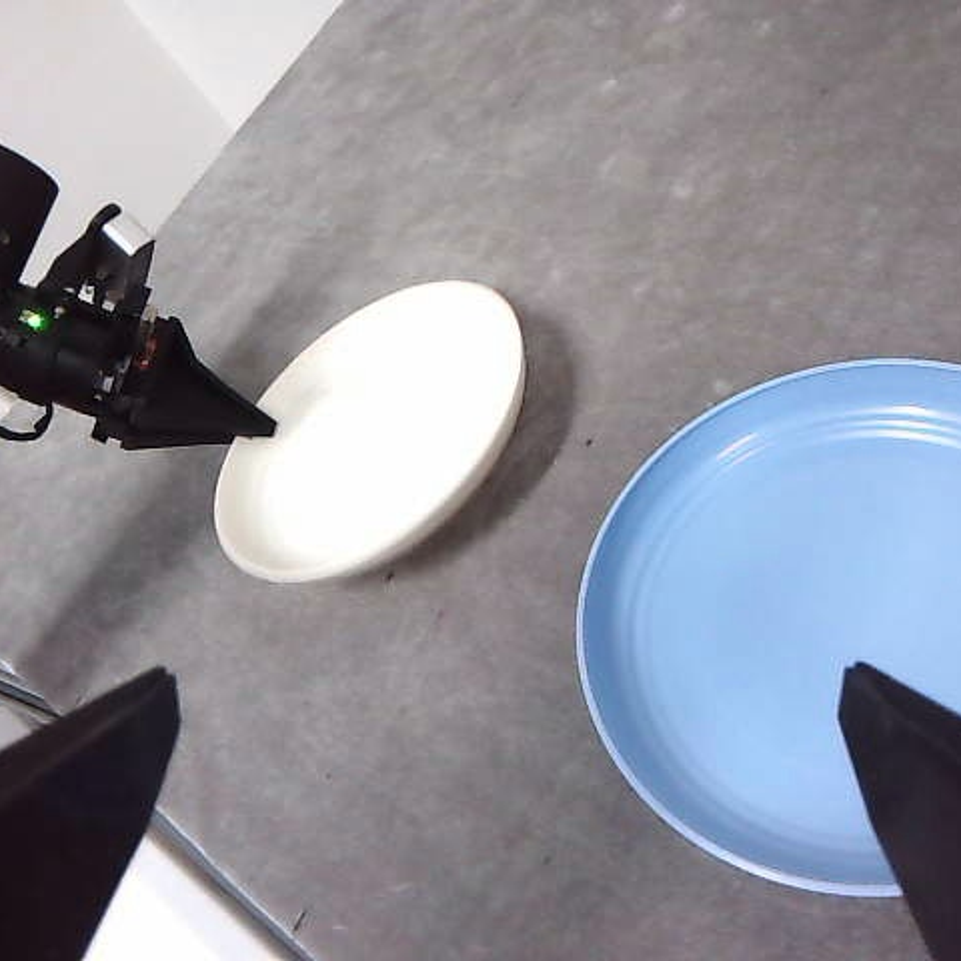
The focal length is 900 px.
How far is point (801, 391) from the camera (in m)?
0.37
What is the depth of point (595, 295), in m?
0.49
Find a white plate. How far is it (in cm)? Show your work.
Pixel: (397, 409)
Edge pixels: (235, 564), (512, 309)
Size in the image = sqrt((512 - 235)^2 + (564 - 309)^2) = 377 px
Actual size ≈ 19.4 cm
Depth = focal length * actual size / size in the image = 900 * 19.4 / 377 = 46.3 cm
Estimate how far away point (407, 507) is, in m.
0.46
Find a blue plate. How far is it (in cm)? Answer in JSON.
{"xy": [921, 519], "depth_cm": 33.7}
